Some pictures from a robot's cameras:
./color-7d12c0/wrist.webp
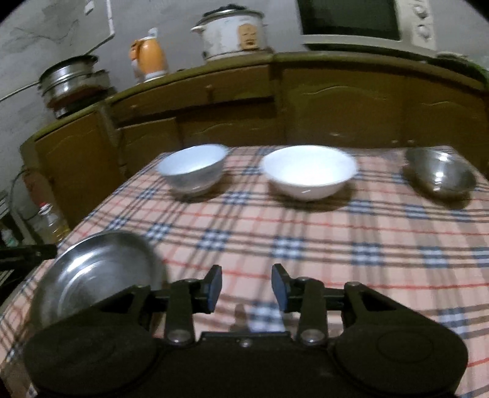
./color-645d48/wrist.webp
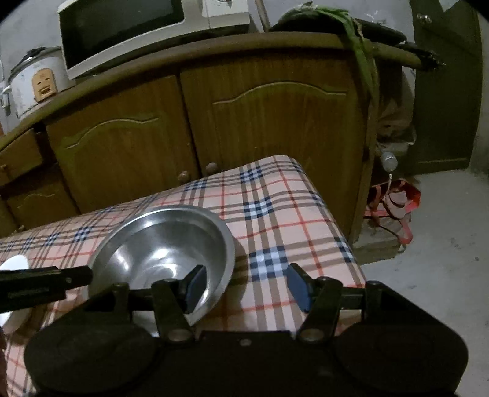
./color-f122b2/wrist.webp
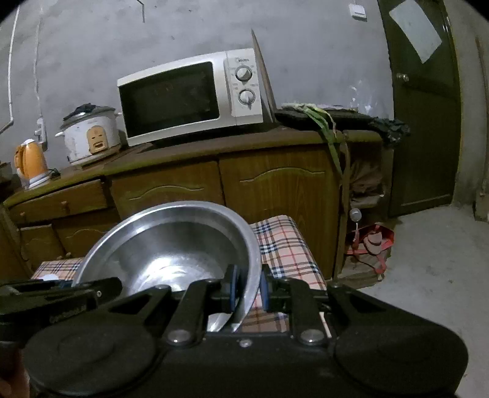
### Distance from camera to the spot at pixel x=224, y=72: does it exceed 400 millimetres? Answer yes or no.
Yes

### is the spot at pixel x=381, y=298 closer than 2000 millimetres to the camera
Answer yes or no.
Yes

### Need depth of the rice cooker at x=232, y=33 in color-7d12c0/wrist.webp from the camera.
Roughly 645 millimetres.

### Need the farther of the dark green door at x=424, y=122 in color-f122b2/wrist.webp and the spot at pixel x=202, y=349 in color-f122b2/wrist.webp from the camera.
The more distant is the dark green door at x=424, y=122 in color-f122b2/wrist.webp.

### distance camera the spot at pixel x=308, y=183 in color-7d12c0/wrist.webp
It's about 383 millimetres away.

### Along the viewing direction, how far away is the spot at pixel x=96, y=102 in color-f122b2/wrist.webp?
I'd estimate 953 millimetres.

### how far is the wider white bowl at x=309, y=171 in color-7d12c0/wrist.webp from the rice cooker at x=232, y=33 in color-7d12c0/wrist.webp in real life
Looks like 666 millimetres.

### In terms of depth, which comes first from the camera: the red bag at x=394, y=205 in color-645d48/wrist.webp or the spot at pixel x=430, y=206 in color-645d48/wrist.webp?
Going with the red bag at x=394, y=205 in color-645d48/wrist.webp.

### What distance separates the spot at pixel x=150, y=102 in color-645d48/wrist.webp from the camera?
I'd estimate 375 millimetres.

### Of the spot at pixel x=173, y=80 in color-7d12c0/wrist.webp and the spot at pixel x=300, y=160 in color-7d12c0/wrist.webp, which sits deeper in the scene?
The more distant is the spot at pixel x=173, y=80 in color-7d12c0/wrist.webp.

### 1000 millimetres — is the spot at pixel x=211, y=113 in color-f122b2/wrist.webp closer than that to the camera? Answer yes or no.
Yes

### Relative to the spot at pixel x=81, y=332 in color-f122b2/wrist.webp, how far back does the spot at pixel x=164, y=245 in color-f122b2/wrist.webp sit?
That's about 160 millimetres.

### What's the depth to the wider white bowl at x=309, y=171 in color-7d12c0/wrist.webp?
Its depth is about 389 millimetres.

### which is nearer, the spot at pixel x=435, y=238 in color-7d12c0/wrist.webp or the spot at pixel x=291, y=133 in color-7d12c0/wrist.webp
Should be the spot at pixel x=435, y=238 in color-7d12c0/wrist.webp.

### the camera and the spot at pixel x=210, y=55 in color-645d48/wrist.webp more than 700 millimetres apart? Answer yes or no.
No

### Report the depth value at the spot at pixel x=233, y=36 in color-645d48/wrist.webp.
312 millimetres, roughly.

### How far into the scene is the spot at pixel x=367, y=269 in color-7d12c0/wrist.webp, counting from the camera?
Roughly 228 millimetres.

